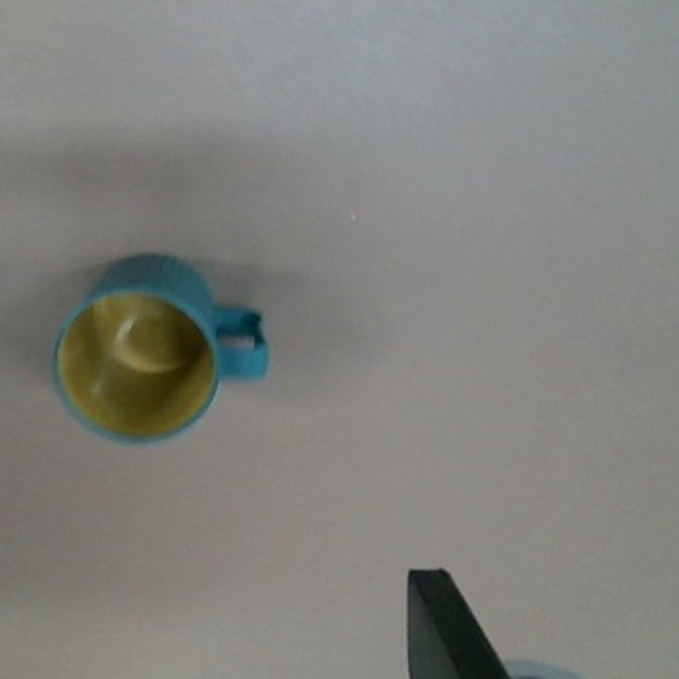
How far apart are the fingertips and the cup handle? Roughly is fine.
27 centimeters
